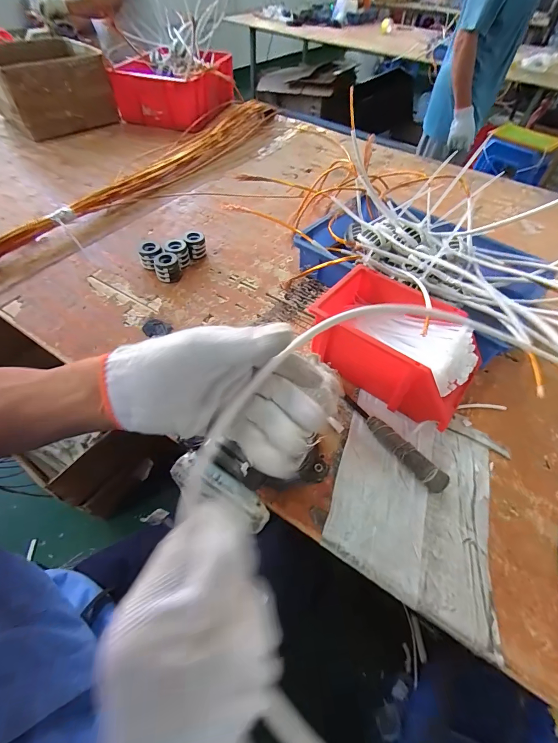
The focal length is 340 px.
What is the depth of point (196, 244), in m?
0.722
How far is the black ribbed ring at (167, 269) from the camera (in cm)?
69.2
